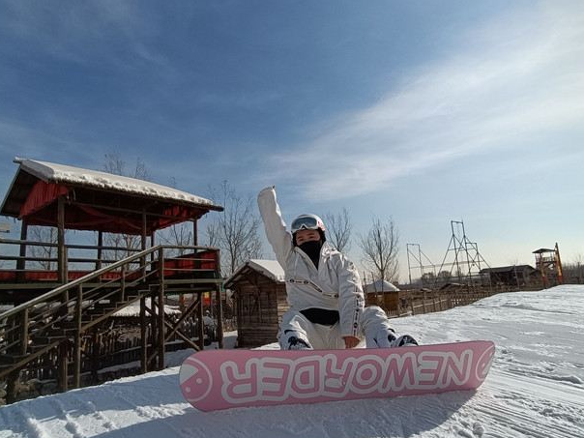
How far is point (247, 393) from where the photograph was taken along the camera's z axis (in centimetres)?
204

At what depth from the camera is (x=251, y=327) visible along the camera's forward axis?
15832 millimetres

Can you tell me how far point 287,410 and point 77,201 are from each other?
28.0 feet

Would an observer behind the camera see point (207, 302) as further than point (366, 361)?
Yes

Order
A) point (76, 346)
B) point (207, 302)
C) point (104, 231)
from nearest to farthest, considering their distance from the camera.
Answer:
1. point (76, 346)
2. point (104, 231)
3. point (207, 302)

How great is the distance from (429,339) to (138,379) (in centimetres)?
342

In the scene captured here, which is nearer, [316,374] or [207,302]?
[316,374]

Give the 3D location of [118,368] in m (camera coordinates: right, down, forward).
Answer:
(-6.66, 5.83, 11.94)

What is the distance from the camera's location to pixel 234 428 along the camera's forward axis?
177 cm

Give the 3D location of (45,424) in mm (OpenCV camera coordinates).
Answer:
(-1630, 1377, 2041)

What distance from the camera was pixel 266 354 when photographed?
2.04 metres

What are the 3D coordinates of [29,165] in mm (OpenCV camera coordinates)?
(-6557, -1268, 8217)

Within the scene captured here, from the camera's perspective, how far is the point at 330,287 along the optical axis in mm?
2963

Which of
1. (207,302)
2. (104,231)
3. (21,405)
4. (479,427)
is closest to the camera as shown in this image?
(479,427)

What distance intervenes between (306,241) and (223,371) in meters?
1.56

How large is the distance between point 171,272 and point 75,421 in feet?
24.6

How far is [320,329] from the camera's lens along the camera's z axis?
113 inches

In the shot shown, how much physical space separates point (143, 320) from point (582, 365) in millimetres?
9707

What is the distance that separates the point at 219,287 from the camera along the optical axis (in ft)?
33.4

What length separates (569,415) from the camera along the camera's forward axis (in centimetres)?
173

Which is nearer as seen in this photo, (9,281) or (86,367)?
(9,281)

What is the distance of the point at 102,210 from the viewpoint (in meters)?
9.55

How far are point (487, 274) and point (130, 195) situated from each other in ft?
112
